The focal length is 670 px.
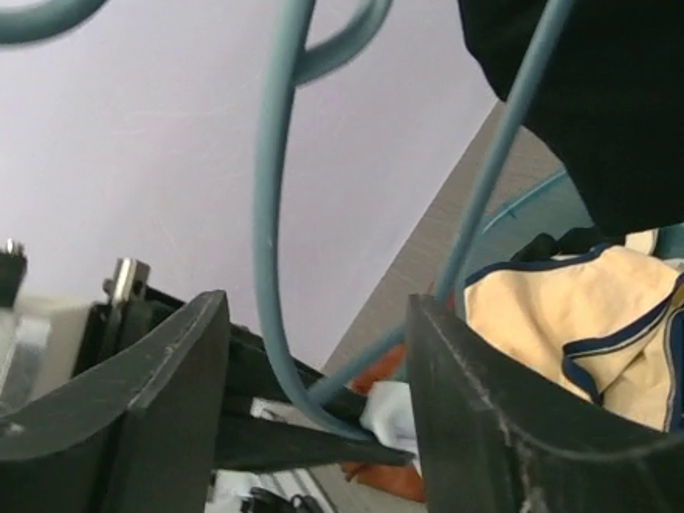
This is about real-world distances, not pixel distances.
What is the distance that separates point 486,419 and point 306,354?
95.3cm

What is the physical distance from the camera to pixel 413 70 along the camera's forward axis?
97.6 centimetres

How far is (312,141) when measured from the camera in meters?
0.94

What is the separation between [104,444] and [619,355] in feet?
1.64

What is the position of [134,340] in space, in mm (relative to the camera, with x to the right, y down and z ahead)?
(-73, 29, 237)

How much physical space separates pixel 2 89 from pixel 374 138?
493mm

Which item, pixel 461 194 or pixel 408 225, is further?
pixel 408 225

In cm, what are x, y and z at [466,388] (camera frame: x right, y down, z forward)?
(1.7, 1.8, 9.1)

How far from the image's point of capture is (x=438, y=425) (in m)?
0.11

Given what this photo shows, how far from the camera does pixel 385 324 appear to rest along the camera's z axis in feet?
2.99

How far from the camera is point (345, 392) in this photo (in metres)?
0.28

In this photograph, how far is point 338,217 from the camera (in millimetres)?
985

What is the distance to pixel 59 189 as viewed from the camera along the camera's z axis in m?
0.82

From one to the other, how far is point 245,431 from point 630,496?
0.719 ft

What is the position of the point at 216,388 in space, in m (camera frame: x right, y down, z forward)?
(-0.025, 0.026, 0.132)

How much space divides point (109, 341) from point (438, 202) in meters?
0.76

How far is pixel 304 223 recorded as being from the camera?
96.5 cm

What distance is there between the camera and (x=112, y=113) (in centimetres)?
82.0

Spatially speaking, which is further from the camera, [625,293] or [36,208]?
[36,208]

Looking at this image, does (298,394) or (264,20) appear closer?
(298,394)

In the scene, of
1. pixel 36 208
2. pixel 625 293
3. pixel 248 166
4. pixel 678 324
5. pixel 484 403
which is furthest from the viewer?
pixel 248 166

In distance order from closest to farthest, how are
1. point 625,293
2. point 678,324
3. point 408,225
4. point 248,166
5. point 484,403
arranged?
point 484,403
point 678,324
point 625,293
point 248,166
point 408,225

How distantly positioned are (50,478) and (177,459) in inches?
1.81
